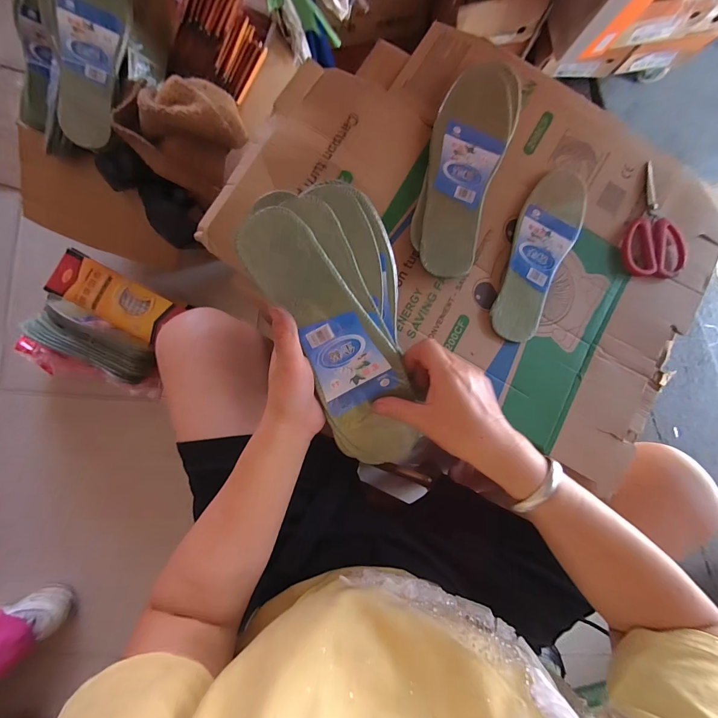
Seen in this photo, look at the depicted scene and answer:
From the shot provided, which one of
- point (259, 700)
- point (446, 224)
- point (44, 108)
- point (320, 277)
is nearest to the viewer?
point (259, 700)

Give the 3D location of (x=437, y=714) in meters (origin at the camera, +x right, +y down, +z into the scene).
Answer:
(0.046, 0.210, 0.201)

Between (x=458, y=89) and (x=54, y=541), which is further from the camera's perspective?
(x=54, y=541)

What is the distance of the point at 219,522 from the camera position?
0.302 metres

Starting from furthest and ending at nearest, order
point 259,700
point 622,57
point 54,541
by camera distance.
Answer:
1. point 54,541
2. point 622,57
3. point 259,700

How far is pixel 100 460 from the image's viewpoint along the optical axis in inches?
36.13

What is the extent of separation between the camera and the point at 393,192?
399 millimetres

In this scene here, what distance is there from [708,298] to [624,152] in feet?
3.900

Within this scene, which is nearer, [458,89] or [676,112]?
[458,89]

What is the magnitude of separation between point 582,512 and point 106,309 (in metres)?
0.889

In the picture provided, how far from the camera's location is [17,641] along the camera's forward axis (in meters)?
0.682

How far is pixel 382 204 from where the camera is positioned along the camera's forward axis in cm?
39.7

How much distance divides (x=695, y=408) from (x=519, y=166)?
100.7 cm

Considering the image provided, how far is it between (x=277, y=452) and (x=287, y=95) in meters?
0.384

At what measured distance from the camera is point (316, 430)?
0.330m

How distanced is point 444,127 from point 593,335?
303 millimetres

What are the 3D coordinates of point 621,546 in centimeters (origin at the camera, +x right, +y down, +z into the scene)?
(20.6, 14.7, 26.7)

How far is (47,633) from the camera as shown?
2.422 ft

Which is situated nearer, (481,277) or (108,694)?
(108,694)

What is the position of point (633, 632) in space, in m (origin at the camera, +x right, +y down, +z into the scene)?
(0.210, 0.209, 0.260)

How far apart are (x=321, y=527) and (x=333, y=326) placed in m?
0.250

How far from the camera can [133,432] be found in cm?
96.0

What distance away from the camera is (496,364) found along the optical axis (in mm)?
395
